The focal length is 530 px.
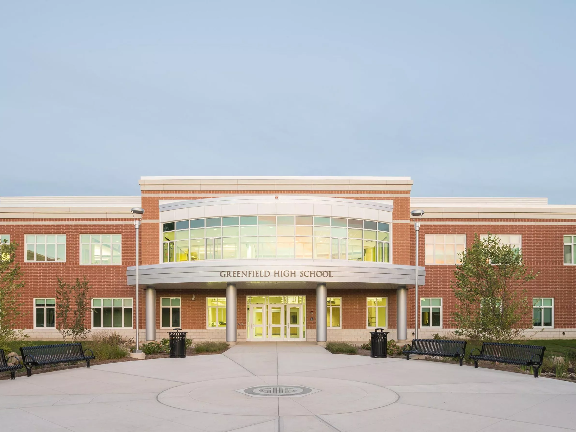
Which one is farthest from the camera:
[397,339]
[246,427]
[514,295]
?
[397,339]

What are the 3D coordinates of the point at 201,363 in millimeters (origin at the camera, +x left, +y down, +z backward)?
(3279, 5584, -20212)

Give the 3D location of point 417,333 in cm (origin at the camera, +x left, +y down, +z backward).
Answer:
(-673, 614, -2795)

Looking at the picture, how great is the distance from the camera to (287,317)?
32.7 meters

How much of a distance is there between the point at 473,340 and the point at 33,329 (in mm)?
26741

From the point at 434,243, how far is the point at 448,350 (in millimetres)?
15928

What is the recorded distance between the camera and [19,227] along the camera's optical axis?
34.5 meters

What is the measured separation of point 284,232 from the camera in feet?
96.7

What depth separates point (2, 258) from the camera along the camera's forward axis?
62.0 ft

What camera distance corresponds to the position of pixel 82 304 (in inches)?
1157

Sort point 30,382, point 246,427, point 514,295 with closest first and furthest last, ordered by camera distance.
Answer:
point 246,427 → point 30,382 → point 514,295

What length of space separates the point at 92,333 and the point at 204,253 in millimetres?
10082

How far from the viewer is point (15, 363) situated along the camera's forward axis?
18.3 metres

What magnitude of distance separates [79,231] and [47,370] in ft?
60.1

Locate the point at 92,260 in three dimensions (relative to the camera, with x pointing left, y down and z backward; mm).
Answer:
(12720, 2868, -34568)

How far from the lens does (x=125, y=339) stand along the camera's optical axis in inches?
1187

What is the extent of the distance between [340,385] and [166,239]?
19.6 m

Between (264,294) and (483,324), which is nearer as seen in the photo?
(483,324)

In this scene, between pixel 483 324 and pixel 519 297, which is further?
pixel 519 297

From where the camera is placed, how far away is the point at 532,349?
17.2 m

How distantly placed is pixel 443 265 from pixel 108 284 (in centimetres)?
2171

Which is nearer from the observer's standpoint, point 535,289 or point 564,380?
point 564,380

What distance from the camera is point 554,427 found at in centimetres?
1012
